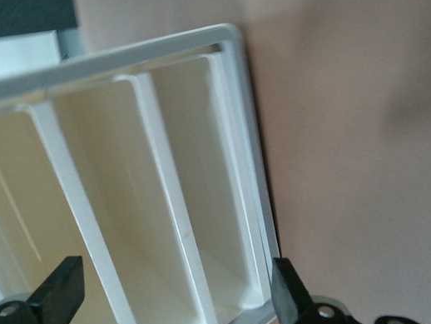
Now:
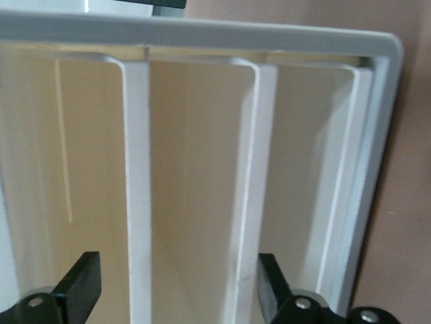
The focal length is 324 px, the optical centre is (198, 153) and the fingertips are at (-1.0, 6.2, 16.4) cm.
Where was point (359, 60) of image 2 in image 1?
[211, 47]
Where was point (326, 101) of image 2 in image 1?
[202, 82]
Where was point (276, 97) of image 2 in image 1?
[158, 93]
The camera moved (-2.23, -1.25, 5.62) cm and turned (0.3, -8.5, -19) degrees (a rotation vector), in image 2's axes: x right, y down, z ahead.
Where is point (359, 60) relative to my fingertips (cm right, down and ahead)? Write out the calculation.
In image 1: (211, 47)
Lens distortion: small
Without the rotation = (211, 47) rotated by (-0.3, 8.5, 19) degrees = (294, 64)
Shift in x = 294 − 359 = -65 px
Pixels from centre = 294 − 198 = 96 px
Depth = (focal length × move right − pixels from centre × move ahead) ÷ shift = (324 × (-2.23) − 96 × 5.62) ÷ (-65) = (-722.52 − 539.52) ÷ (-65) = -1262.04 ÷ (-65) = 19.4 cm
Right of the camera ≈ 9.8 cm
Down from the camera ≈ -5.6 cm
Offset = (right, down, depth) − fingertips = (9.8, -5.6, 19.4) − (-1.0, 6.2, 16.4) = (10.8, -11.8, 3.0) cm
Between the fingers? no
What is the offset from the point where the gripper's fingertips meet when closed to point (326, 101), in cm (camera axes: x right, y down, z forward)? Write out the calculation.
In image 1: (202, 82)
Lens distortion: small
Without the rotation = (202, 82) rotated by (-0.3, 8.5, 19) degrees = (273, 96)
Shift in x = 273 − 326 = -53 px
Pixels from centre = 273 − 198 = 75 px
Depth = (focal length × move right − pixels from centre × move ahead) ÷ shift = (324 × (-2.23) − 75 × 5.62) ÷ (-53) = (-722.52 − 421.5) ÷ (-53) = -1144.02 ÷ (-53) = 21.6 cm
Right of the camera = (x − centre x) × depth ÷ focal length = (326 − 198) × 21.6 ÷ 324 = 8.5 cm
Down from the camera = (y − centre y) × depth ÷ focal length = (101 − 153) × 21.6 ÷ 324 = -3.5 cm
Offset = (right, down, depth) − fingertips = (8.5, -3.5, 21.6) − (-1.0, 6.2, 16.4) = (9.5, -9.7, 5.2) cm
Between the fingers? no
